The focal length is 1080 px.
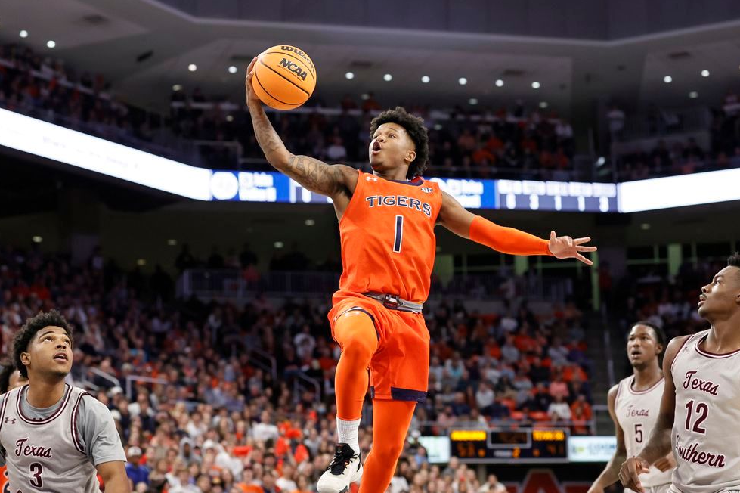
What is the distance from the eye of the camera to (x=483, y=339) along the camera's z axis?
27.9 meters

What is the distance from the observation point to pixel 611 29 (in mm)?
29392

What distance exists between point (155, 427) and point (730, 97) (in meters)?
20.3

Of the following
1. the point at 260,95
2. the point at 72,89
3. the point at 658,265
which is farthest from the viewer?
the point at 658,265

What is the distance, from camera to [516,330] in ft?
95.1

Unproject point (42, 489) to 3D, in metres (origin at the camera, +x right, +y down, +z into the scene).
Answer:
(-1.88, 1.39, 6.18)

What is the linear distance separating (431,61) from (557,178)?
16.0 ft

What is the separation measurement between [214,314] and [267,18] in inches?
301

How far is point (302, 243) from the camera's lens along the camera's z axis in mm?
35051

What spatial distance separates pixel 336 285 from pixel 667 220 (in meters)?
10.3

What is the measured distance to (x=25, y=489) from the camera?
20.3 feet

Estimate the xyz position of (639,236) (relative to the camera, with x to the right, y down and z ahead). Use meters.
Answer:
(8.70, -0.33, 35.02)

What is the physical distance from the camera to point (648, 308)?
30.5 meters

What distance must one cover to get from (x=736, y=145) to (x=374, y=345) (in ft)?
82.2

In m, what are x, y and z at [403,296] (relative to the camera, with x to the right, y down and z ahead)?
(0.21, 0.31, 6.75)

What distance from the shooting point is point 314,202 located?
27.7 m

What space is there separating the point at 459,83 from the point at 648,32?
5827mm

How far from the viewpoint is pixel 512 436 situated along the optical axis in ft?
76.3

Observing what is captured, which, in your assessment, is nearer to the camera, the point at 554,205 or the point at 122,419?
the point at 122,419

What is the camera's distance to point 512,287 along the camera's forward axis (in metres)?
31.2

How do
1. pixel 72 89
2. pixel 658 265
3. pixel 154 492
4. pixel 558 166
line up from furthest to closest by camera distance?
pixel 658 265
pixel 558 166
pixel 72 89
pixel 154 492

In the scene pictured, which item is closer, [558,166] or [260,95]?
[260,95]

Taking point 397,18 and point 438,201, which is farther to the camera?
point 397,18
